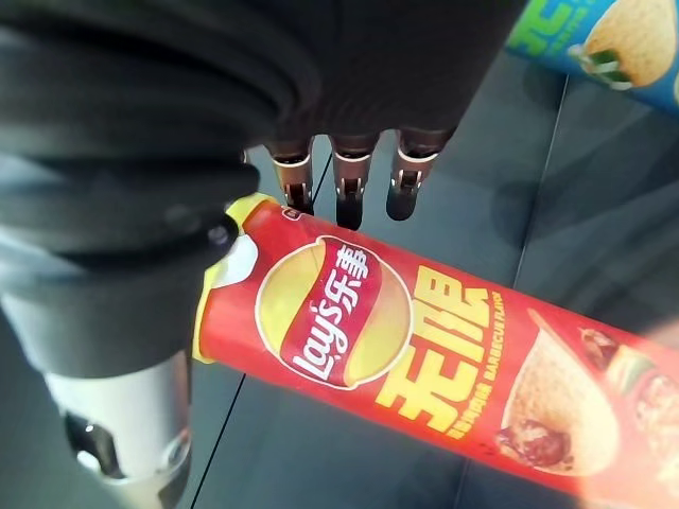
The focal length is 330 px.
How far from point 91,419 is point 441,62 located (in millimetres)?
96

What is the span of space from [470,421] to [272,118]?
0.100 m

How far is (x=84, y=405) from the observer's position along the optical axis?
0.062 metres

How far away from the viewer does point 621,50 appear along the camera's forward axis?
0.446 feet

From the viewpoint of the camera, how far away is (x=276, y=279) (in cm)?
10.6

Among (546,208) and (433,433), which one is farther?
(546,208)

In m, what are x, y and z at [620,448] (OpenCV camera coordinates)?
(0.090, 0.054, 0.101)

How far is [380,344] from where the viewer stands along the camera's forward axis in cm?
10.2

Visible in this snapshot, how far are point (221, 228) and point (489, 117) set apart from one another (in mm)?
356

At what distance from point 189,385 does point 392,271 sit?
0.067m

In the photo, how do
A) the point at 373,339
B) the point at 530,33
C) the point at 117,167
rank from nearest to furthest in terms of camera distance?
1. the point at 117,167
2. the point at 373,339
3. the point at 530,33

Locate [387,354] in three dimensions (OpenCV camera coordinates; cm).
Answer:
(2.0, 2.5, 10.2)

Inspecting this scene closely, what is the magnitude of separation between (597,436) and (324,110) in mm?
123

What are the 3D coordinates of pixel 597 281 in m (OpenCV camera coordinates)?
(0.198, 0.007, 0.242)

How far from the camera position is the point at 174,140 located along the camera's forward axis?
49 millimetres

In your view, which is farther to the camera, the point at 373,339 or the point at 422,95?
the point at 373,339

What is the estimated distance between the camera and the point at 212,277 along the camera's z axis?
10.5 centimetres

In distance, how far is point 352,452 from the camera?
29.2 cm

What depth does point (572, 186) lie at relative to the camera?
1.043ft

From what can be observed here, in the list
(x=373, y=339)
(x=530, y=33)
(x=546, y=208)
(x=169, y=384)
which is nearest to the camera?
(x=169, y=384)

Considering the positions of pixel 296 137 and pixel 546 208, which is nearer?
pixel 296 137

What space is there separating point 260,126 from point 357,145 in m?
0.056

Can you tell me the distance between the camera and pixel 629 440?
0.330 feet
